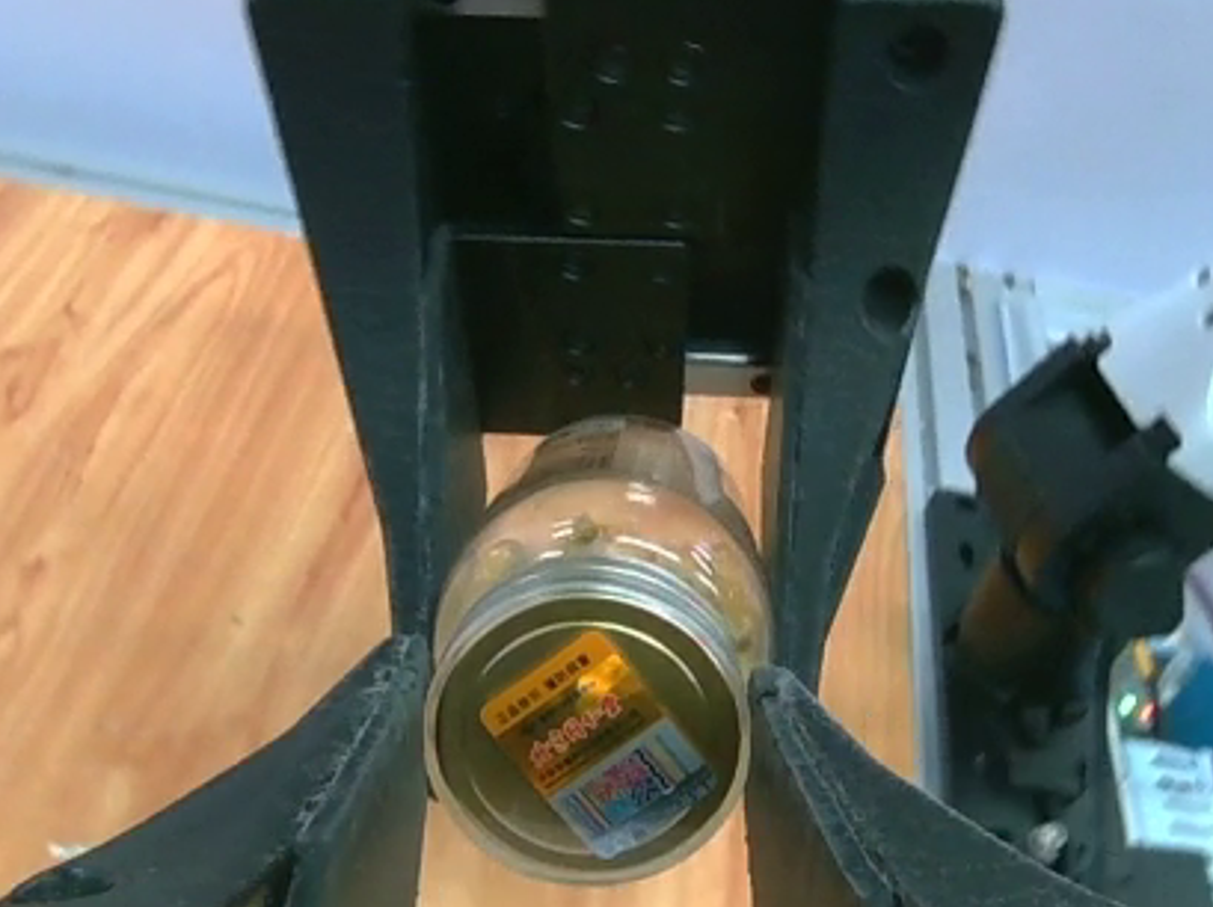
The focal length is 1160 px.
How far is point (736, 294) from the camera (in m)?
0.20
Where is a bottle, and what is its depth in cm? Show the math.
Position in the image: (603, 629)
Edges: (437, 620), (746, 676)
Apparent span = sqrt((746 - 437)**2 + (676 - 620)**2) = 314 px
Real span ~ 3.9 cm
Distance = focal length * real span / apparent span = 1160 * 3.9 / 314 = 14.4 cm
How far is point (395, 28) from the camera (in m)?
0.15
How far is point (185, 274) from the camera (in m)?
0.62
